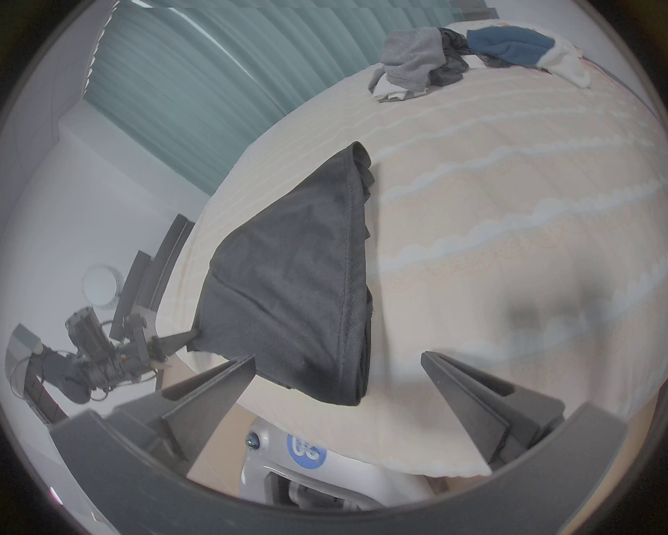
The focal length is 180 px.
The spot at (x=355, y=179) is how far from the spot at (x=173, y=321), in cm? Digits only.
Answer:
60
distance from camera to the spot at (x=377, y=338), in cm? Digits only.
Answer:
12
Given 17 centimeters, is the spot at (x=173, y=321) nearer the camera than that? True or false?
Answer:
False
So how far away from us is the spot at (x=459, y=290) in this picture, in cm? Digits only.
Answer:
10
